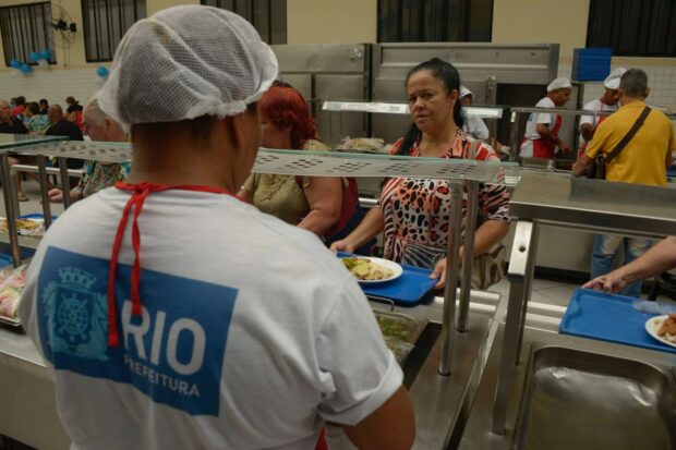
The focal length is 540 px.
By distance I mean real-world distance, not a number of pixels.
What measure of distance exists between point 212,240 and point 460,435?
2.30 ft

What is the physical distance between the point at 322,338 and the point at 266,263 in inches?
3.9

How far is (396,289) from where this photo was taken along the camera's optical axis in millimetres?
1498

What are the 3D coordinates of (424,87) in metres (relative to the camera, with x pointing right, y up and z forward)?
(0.29, 0.46, 1.81)

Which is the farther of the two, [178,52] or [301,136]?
[301,136]

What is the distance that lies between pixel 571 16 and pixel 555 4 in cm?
21

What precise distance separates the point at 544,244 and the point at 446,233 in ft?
7.46

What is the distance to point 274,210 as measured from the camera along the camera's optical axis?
2.01 m

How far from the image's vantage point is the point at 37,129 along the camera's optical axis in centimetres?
732

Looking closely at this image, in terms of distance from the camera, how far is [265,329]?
1.83ft

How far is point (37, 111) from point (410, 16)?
18.0ft

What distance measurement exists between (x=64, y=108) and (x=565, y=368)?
966 centimetres

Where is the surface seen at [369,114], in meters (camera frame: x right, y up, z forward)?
(0.28, 0.98, 4.85)

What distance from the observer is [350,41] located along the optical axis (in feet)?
21.3

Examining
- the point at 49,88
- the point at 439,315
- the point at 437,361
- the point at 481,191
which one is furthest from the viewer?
the point at 49,88

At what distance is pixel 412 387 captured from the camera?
1.09 metres

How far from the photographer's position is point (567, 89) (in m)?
4.30

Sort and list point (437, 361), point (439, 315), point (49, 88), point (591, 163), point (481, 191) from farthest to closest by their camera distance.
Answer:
point (49, 88)
point (591, 163)
point (481, 191)
point (439, 315)
point (437, 361)

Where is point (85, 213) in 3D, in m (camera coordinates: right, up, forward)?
(-0.30, 0.01, 0.65)

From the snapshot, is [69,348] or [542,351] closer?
[69,348]

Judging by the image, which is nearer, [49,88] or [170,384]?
[170,384]

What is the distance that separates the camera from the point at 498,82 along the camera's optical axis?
4.51 m

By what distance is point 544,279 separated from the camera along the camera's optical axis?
389cm
